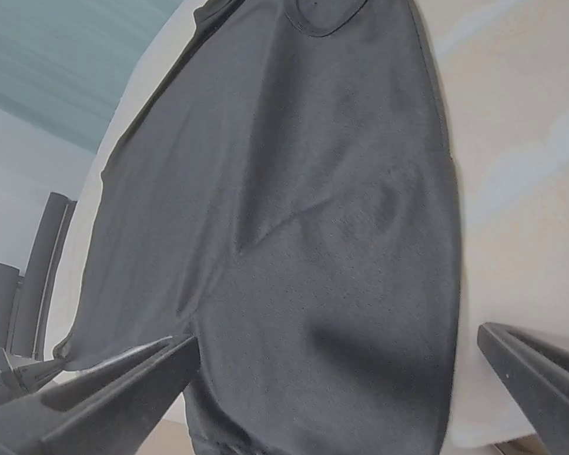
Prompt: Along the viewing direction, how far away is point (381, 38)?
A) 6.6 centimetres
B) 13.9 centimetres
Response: B)

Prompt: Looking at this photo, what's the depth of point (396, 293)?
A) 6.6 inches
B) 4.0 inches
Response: B)

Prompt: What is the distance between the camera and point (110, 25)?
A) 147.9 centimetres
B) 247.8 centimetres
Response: A)

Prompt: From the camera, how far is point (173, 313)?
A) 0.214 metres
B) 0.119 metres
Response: A)

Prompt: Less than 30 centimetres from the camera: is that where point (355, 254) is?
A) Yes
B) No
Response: A)

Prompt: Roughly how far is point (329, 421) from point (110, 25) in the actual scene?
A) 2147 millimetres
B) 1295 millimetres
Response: A)

